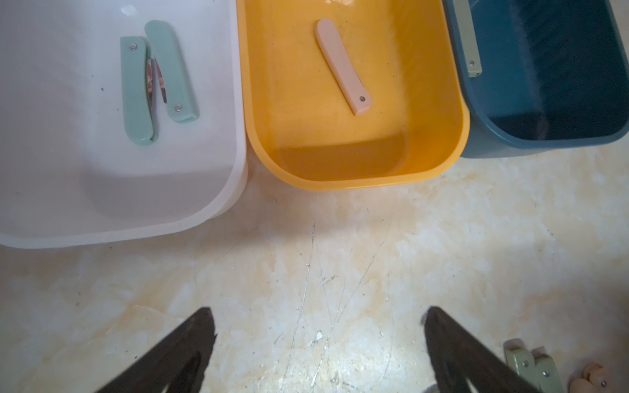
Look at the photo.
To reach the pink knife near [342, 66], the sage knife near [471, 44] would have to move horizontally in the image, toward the left.
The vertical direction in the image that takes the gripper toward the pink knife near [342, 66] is up.
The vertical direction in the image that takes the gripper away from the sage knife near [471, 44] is down.
